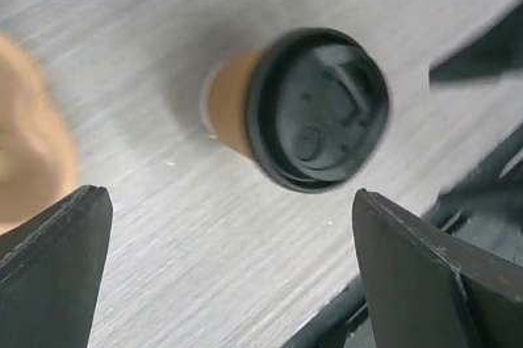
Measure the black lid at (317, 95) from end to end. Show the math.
Physical size ≈ 8.5 cm
Opposite edges: (317, 29), (317, 191)
Size in pixels = 191 − 29 = 162 px
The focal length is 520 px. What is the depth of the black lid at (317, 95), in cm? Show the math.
Distance from the camera = focal length × physical size ÷ size in pixels = 520 × 8.5 ÷ 162 = 27.3 cm
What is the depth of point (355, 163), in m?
0.279
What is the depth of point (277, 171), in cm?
26.6
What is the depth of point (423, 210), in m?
0.455
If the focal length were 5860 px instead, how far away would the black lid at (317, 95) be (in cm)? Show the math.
Distance from the camera = focal length × physical size ÷ size in pixels = 5860 × 8.5 ÷ 162 = 307.5 cm
